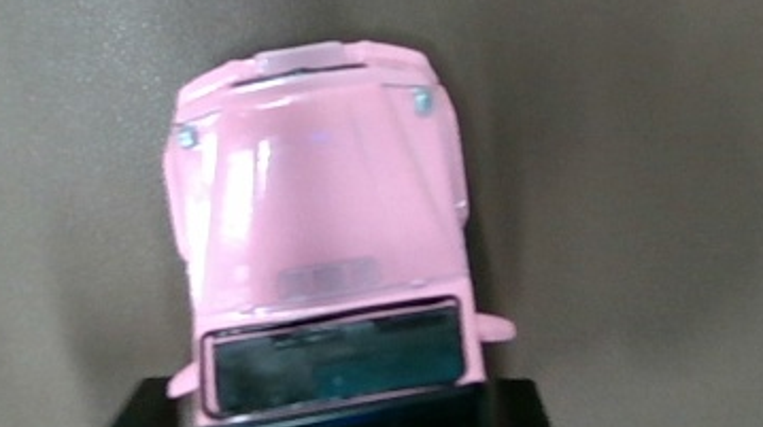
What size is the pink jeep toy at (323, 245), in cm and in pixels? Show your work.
True size ≈ 6.0 cm
Opposite edges: (292, 50), (348, 400)
Size in the image = √((348 − 292)² + (400 − 50)²) = 354 px
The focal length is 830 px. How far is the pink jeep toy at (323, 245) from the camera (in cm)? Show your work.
Distance = focal length × true size ÷ size in the image = 830 × 6.0 ÷ 354 = 14.1 cm
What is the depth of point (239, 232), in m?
0.134
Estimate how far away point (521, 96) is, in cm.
16.1
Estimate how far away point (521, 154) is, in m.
0.162
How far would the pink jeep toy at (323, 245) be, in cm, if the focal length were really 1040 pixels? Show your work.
Distance = focal length × true size ÷ size in the image = 1040 × 6.0 ÷ 354 = 17.6 cm
